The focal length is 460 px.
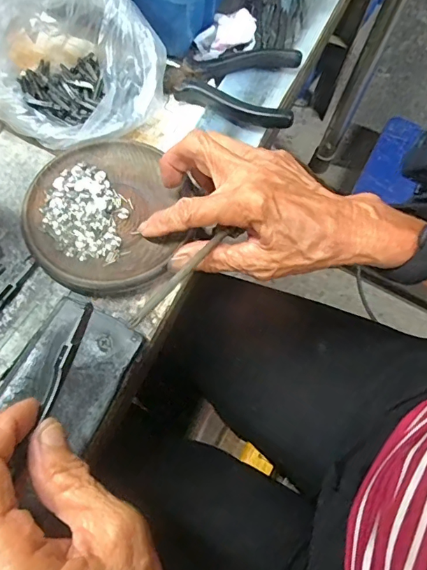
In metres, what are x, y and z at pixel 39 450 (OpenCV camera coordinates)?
(-0.069, 0.065, 0.182)

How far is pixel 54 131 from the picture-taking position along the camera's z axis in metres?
0.319

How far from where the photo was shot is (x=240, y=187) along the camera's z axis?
0.847 feet

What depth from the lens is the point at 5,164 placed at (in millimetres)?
322

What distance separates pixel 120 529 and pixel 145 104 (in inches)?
11.05

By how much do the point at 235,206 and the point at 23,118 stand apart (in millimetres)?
172

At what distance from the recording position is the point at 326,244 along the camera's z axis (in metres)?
0.272

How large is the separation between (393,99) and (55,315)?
1291 mm

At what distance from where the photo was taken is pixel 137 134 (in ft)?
1.125

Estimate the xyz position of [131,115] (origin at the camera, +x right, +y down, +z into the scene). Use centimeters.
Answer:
(-6.2, -12.7, 33.1)

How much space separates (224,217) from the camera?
26.4 cm

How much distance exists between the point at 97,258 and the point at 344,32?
977mm

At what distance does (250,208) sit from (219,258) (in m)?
0.037

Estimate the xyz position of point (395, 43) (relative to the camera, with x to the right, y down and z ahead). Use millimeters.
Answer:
(560, -747, 1393)

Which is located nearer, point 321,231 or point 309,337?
point 321,231

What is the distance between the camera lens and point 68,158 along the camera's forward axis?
31.4 cm

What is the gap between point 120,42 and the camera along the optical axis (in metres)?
0.328

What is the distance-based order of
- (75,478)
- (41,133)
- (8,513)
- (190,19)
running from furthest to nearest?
1. (190,19)
2. (41,133)
3. (75,478)
4. (8,513)

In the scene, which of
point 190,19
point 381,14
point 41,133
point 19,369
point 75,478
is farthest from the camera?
point 381,14

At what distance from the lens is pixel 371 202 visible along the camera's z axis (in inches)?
11.35

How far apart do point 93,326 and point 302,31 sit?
32.0 cm

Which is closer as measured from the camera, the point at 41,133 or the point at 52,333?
the point at 52,333

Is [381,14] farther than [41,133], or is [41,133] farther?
[381,14]
